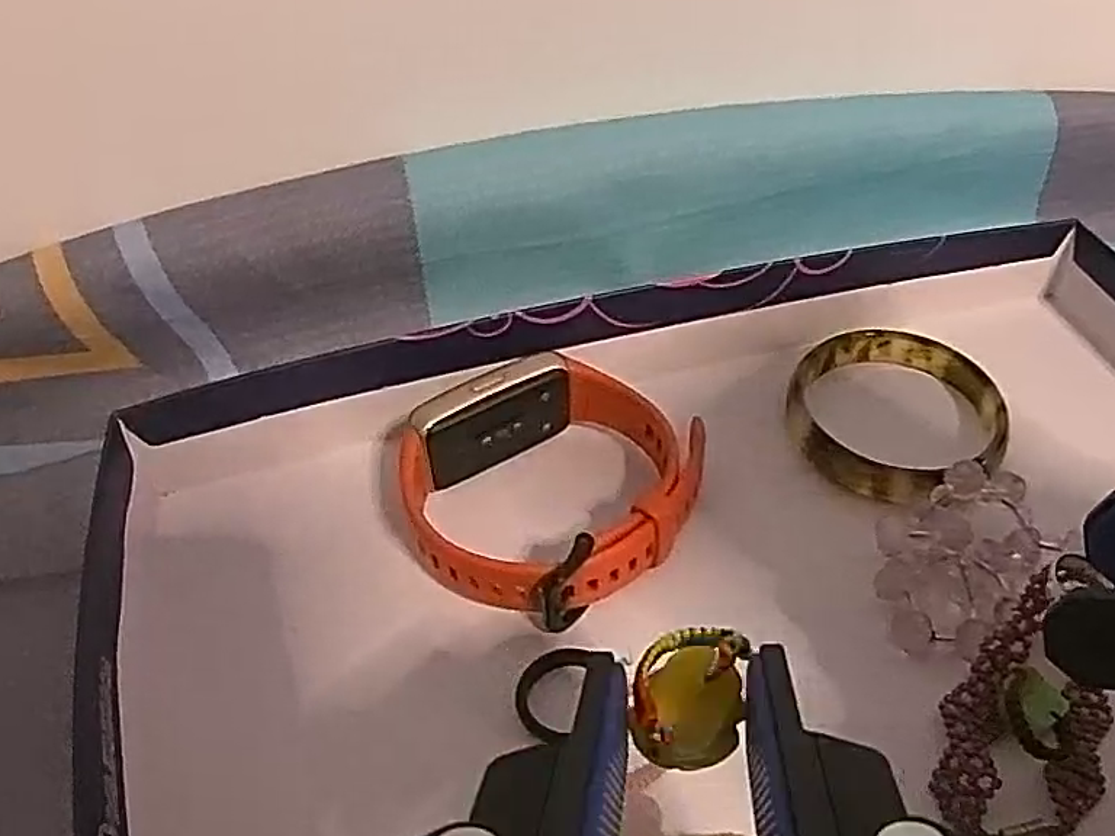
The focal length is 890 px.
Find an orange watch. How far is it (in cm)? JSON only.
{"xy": [498, 414], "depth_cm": 21.1}
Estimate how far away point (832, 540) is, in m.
0.211
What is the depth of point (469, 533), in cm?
20.8
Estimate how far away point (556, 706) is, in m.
0.177
